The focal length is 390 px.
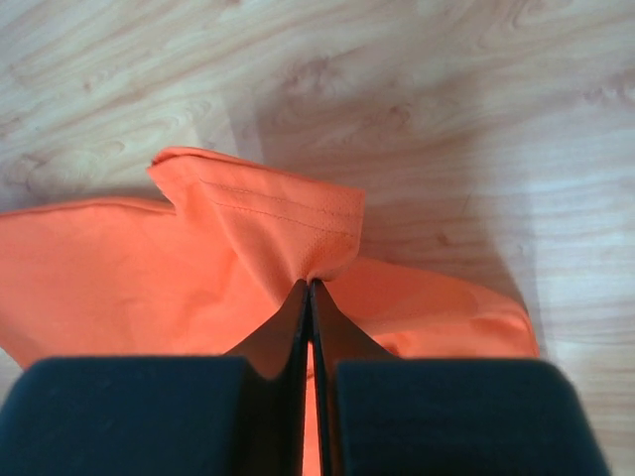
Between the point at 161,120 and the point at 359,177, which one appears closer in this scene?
the point at 359,177

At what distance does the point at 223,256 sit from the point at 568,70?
23.6 centimetres

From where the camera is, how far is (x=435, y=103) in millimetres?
205

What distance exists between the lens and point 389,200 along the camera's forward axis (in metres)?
0.231

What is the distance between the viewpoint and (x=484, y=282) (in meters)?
0.224

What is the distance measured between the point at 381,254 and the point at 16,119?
35.3cm

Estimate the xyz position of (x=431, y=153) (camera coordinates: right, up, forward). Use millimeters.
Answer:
(66, 46, 213)

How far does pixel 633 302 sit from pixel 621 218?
46mm

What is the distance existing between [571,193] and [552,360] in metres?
0.099

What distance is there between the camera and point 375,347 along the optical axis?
0.084m

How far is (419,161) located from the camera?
0.712 feet

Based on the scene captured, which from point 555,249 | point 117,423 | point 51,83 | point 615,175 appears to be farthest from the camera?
point 51,83

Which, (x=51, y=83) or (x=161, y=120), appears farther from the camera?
(x=51, y=83)

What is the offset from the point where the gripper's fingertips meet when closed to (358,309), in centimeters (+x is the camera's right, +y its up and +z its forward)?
(2.8, -2.2, 7.4)

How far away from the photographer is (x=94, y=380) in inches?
1.28

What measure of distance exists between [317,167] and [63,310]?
13.20 inches

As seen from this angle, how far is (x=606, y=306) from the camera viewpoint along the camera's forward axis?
202 millimetres

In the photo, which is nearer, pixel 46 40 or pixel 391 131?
pixel 391 131

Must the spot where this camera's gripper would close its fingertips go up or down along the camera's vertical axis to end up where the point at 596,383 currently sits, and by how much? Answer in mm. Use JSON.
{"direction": "down", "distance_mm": 64}

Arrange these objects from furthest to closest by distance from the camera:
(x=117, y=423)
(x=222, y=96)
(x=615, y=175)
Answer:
(x=222, y=96) > (x=615, y=175) > (x=117, y=423)

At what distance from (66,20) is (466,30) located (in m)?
0.287

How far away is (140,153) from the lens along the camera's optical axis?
0.300 metres

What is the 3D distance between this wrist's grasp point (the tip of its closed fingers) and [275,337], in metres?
0.061

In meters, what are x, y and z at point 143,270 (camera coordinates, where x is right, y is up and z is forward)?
(-0.150, -0.030, 0.338)

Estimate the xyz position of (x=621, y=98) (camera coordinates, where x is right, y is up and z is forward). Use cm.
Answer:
(14.1, 6.3, 17.3)

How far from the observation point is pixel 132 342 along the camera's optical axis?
380 mm

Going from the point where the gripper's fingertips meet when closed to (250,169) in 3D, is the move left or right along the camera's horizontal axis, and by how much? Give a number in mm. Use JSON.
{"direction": "left", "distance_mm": 27}
